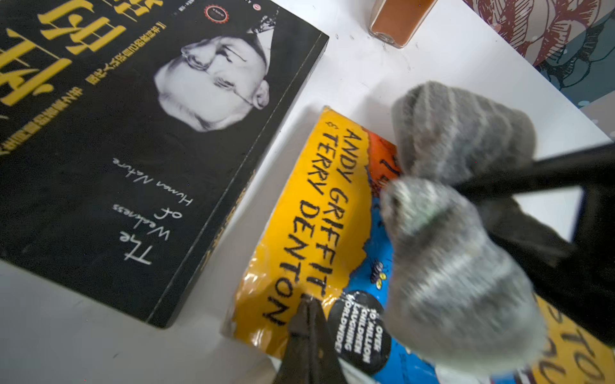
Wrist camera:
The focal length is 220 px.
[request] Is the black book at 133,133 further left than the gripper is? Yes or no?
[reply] Yes.
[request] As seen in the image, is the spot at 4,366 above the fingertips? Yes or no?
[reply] No.
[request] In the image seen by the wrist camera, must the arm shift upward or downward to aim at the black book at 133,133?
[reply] up
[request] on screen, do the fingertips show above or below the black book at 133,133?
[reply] Below.
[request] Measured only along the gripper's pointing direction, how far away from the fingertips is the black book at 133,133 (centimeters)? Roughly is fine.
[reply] 4
